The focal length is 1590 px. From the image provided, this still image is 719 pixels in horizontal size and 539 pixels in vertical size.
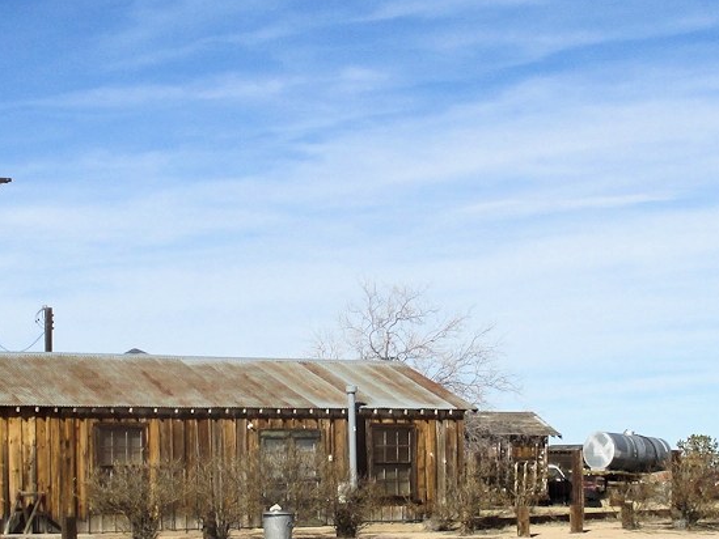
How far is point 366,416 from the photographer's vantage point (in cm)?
3268

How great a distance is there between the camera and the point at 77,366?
31.6 metres

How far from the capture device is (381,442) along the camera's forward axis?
3297 cm

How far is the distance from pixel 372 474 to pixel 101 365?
5.95m

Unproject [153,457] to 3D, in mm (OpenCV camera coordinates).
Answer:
(-3871, 3540, 29945)

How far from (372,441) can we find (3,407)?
26.4 feet

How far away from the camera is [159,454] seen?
30022mm

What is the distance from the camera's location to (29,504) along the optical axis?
2845 centimetres

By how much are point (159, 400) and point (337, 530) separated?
4.60 m

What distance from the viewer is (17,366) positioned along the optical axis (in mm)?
30792

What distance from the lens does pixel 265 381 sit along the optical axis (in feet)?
109

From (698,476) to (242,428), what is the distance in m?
8.96

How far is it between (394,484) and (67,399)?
7.36 meters

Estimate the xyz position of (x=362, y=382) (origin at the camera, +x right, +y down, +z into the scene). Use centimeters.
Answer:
(6, 246, 3449)

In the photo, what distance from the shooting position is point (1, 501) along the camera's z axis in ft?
93.0

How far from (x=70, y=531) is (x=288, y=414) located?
7481 mm

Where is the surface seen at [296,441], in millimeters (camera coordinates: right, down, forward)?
(-1251, 3427, 31615)

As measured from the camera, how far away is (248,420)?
102ft
